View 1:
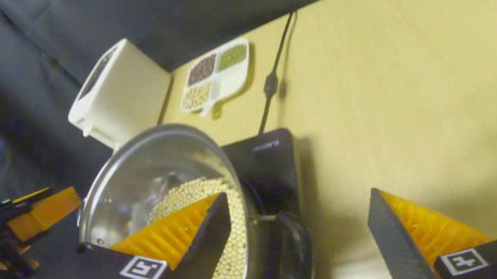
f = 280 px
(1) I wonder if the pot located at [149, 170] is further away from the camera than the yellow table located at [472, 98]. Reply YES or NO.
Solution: YES.
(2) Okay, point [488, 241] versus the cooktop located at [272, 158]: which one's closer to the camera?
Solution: It looks like point [488, 241] is nearer.
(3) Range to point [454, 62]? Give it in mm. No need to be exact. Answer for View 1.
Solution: Close to 247 mm.
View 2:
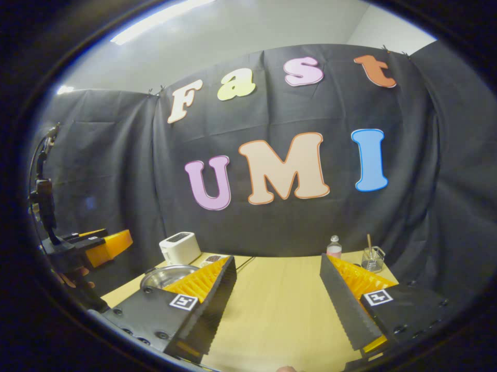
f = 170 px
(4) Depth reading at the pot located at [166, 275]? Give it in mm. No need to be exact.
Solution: Close to 534 mm.
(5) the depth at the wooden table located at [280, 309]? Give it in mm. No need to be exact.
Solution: Roughly 386 mm.
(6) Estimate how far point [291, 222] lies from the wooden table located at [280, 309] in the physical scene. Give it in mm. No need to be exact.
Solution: About 429 mm apart.
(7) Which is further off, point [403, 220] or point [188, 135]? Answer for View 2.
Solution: Point [188, 135] sits farther back.
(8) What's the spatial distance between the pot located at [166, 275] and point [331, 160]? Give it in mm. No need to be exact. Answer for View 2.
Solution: I'd say 880 mm.
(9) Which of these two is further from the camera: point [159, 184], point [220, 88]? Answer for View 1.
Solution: It would be point [220, 88].
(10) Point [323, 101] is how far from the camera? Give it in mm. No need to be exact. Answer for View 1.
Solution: The depth is 350 mm.
